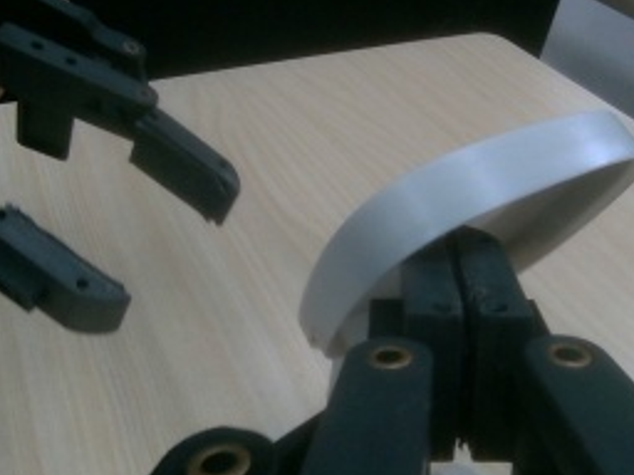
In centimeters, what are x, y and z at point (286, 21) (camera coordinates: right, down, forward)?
(-4.2, -31.1, 78.2)

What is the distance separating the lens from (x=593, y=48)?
2138 millimetres

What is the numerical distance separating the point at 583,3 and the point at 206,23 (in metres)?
2.376

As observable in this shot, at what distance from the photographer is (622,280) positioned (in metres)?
0.305

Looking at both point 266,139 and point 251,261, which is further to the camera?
point 266,139

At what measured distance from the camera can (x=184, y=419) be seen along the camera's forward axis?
0.241 m

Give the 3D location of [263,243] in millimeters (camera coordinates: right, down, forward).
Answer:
(-30, 4, 321)

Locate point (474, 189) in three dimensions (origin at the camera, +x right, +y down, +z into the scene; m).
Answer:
(0.027, -0.008, 0.089)

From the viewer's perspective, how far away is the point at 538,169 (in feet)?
0.288

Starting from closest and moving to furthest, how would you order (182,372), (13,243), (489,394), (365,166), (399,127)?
(489,394) < (13,243) < (182,372) < (365,166) < (399,127)

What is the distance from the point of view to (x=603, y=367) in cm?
6.2

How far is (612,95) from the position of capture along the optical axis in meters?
1.844

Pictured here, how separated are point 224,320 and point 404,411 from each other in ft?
0.750

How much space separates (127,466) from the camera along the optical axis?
0.745ft

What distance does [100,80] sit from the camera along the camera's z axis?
7.30 inches

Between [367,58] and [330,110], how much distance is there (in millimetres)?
104

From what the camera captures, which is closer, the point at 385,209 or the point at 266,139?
the point at 385,209

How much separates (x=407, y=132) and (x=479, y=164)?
335mm

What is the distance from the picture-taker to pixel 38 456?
23.1cm

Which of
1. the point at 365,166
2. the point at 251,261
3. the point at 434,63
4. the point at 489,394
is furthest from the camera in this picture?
the point at 434,63

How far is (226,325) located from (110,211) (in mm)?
114

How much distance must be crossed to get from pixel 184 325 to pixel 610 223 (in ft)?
0.910
